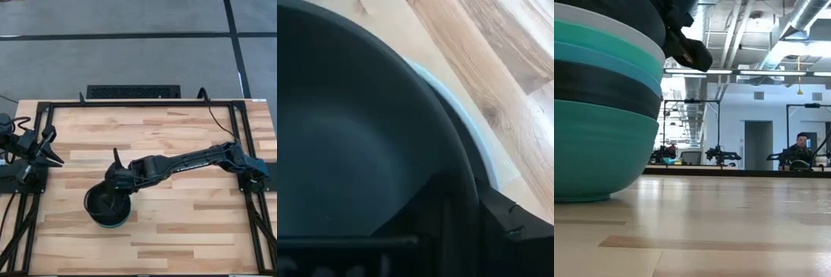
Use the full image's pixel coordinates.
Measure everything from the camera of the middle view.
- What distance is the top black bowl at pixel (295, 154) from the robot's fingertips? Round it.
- 10 cm, roughly.
